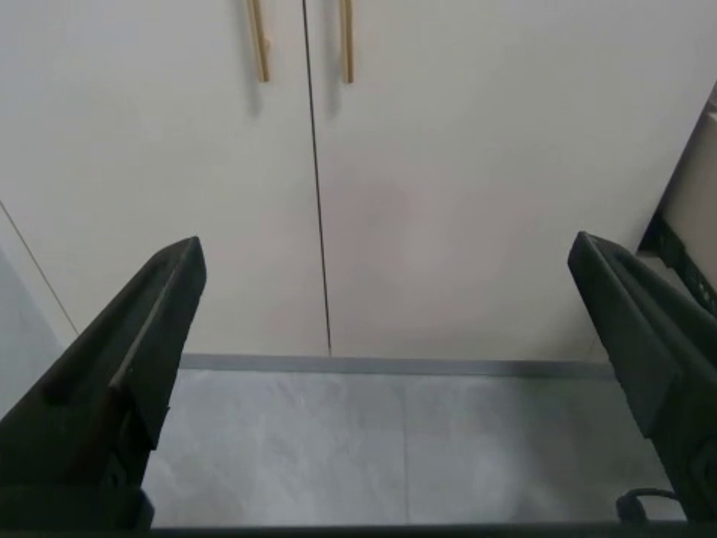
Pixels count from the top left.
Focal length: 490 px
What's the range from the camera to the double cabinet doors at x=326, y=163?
52.8 cm
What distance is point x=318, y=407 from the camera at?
84.1 cm
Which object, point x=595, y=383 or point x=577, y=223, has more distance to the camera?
point x=595, y=383
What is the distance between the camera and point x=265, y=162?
52.8 cm
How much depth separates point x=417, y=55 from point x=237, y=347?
27.6 cm
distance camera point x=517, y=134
50.0 cm
